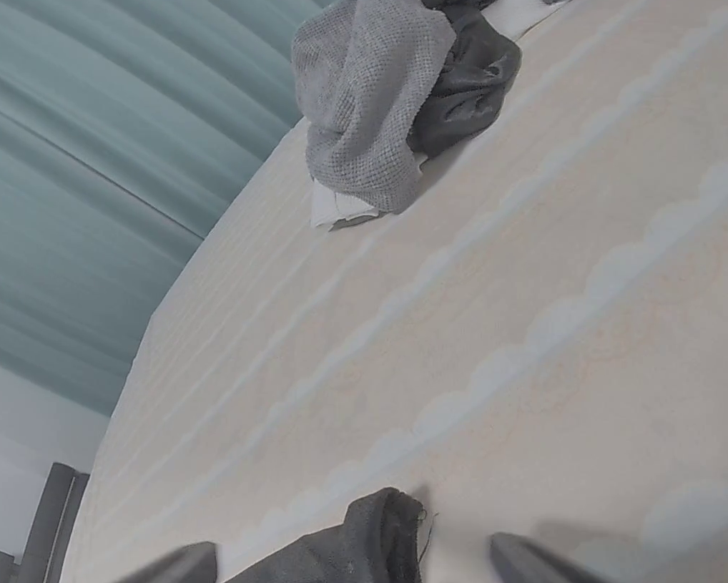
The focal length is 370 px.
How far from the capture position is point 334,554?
12.1 centimetres

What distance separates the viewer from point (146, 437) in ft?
1.599

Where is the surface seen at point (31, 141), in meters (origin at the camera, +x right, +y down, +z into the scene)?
(-1.334, -0.677, 1.156)

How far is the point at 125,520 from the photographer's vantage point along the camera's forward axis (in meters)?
0.380

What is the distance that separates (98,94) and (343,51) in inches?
56.05

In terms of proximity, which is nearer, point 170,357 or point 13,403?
point 170,357

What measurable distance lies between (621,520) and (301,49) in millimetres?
348

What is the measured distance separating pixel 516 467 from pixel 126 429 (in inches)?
32.31

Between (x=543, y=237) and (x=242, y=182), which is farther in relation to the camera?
(x=242, y=182)

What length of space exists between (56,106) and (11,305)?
1.157 m

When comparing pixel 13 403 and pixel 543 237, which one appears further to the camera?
pixel 13 403

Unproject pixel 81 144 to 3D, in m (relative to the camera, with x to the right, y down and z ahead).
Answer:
(-1.104, -0.633, 1.222)

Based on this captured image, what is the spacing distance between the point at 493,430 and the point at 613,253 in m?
0.079

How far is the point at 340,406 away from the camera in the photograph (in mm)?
191

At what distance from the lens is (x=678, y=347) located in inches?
3.56

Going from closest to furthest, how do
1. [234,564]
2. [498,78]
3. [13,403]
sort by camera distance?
1. [234,564]
2. [498,78]
3. [13,403]

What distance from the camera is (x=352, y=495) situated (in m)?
0.148

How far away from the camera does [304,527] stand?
0.156 meters

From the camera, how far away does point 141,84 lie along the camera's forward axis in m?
1.161

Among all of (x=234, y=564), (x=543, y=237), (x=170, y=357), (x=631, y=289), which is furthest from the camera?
(x=170, y=357)

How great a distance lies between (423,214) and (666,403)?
0.581ft

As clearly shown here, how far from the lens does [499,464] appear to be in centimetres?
11.2

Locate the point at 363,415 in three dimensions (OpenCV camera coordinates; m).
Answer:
(0.000, 0.060, 0.173)
